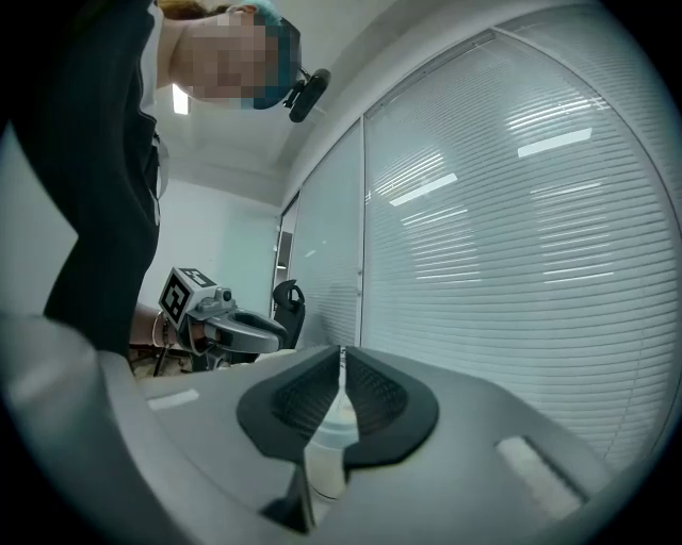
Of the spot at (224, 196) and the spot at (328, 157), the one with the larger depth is the spot at (224, 196).
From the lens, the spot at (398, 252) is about 0.60 m away.
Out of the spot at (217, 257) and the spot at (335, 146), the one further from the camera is the spot at (217, 257).
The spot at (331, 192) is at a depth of 1.11 m.
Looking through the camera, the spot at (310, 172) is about 1.59 m away.
